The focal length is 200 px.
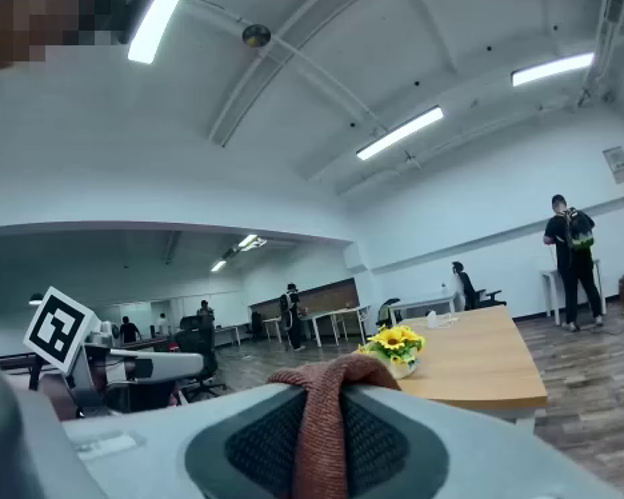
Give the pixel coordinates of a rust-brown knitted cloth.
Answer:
[310, 472]

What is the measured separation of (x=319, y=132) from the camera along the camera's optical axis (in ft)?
9.50

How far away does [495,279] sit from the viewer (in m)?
2.48

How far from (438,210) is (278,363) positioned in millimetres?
4060

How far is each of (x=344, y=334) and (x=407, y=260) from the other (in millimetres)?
2142

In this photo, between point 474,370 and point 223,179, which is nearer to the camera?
point 474,370

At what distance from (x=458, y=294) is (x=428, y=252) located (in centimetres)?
88.4

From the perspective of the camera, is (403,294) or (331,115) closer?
(331,115)

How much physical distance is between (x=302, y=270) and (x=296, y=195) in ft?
8.80

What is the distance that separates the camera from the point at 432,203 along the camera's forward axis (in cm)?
320.7

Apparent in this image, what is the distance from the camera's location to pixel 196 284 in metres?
5.70

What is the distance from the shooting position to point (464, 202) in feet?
9.22

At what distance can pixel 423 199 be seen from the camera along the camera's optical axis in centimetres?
332.4

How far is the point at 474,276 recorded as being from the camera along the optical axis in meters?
2.73

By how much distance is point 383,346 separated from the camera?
0.57 m

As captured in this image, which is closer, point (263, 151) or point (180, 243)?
point (263, 151)

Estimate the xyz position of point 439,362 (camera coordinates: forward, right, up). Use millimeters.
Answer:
(584, 470, -404)

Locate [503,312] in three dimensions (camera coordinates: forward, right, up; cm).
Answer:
(90.0, 118.6, -35.3)
